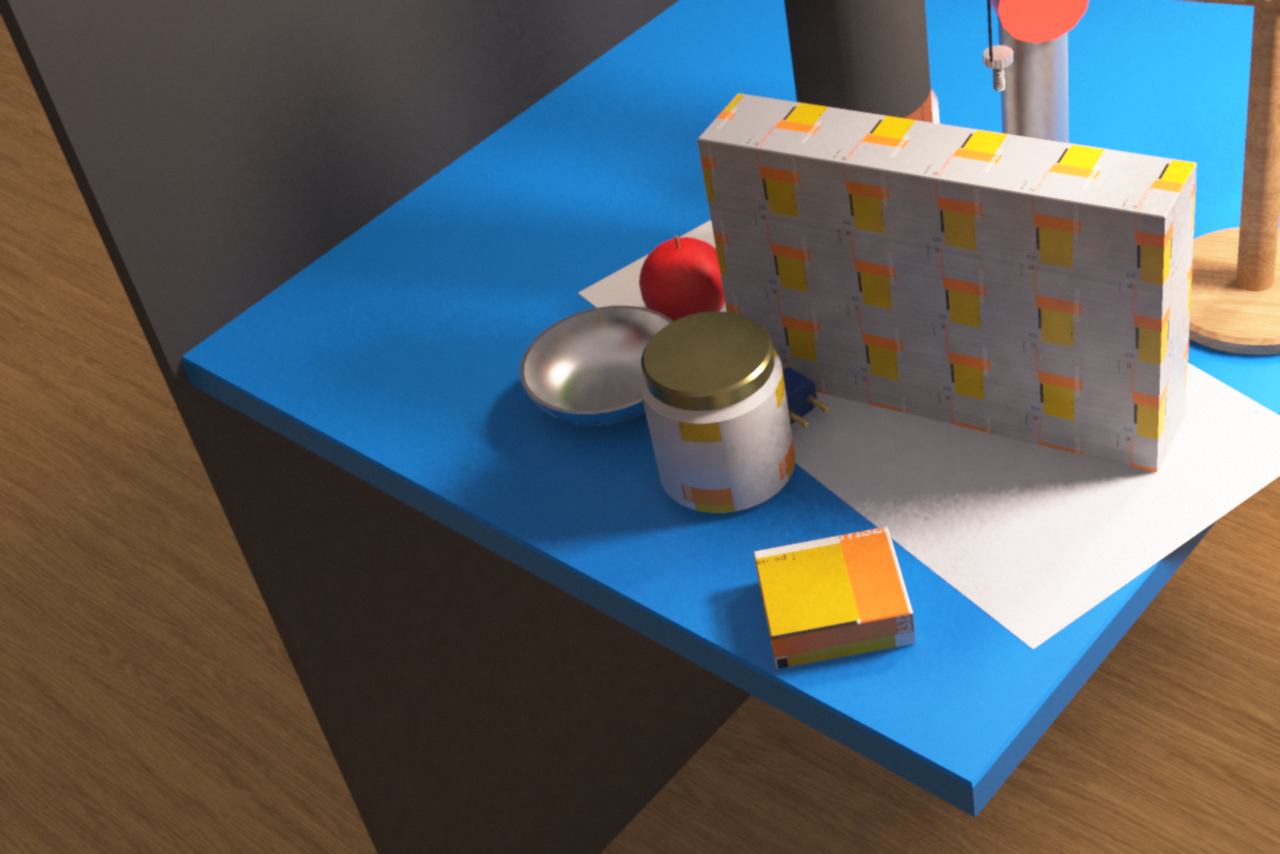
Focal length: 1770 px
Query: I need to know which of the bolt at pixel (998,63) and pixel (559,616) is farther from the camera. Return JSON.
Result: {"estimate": "pixel (559,616)"}
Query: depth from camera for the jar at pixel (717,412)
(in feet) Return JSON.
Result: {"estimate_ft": 3.5}
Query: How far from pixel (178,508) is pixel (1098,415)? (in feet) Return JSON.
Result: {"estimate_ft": 6.0}
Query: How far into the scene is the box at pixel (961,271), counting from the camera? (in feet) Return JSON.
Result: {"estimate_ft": 3.5}
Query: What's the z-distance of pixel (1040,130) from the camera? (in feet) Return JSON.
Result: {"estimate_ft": 4.1}
